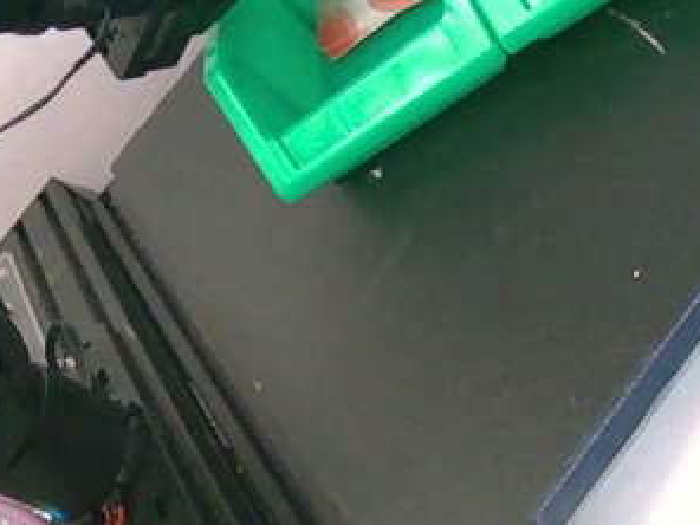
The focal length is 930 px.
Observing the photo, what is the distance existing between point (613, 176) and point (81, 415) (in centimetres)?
24.6

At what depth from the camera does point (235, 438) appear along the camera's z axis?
1.364ft

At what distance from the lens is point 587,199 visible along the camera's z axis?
351mm

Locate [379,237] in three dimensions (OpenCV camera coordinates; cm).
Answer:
(1.3, -1.0, 42.1)

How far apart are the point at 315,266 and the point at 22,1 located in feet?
0.559

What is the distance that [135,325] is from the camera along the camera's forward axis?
51.2 cm

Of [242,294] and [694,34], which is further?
[242,294]

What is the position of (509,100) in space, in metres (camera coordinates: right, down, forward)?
(0.069, -0.069, 0.409)

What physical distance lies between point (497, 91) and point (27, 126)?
1.301 feet

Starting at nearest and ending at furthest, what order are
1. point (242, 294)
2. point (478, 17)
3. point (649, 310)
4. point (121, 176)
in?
point (649, 310)
point (478, 17)
point (242, 294)
point (121, 176)

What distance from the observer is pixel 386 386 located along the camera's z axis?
14.56 inches

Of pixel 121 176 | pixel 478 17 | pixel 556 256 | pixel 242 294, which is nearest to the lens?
pixel 556 256

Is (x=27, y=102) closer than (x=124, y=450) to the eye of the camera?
No

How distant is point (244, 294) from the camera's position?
0.468 m

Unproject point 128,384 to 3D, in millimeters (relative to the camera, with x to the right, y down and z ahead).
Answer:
(-112, 62, 465)

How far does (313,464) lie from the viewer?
37.4 centimetres

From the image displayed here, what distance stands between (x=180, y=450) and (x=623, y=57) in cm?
25.5

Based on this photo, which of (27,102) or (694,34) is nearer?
(694,34)

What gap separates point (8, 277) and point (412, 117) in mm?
375

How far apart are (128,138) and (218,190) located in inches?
8.07

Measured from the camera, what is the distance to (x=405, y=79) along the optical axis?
15.66 inches

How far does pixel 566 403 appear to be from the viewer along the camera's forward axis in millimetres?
311

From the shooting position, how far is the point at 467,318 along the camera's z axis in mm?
361
